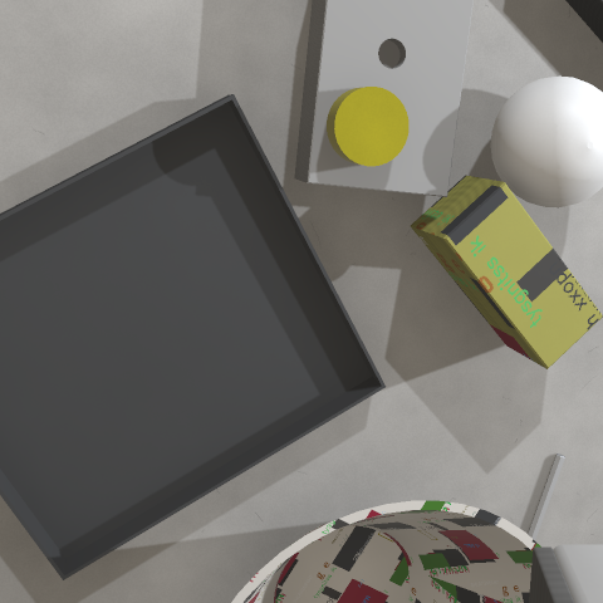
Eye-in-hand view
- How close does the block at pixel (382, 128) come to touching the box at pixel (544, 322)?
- 6 mm
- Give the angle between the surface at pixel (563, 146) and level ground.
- 23 degrees
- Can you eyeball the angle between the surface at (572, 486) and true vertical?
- 90 degrees
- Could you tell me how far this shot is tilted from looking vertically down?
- 18 degrees
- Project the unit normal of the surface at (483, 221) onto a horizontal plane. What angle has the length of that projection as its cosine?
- 90 degrees
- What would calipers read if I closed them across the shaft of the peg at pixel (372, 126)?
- 31 mm
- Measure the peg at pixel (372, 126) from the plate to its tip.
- 13 mm
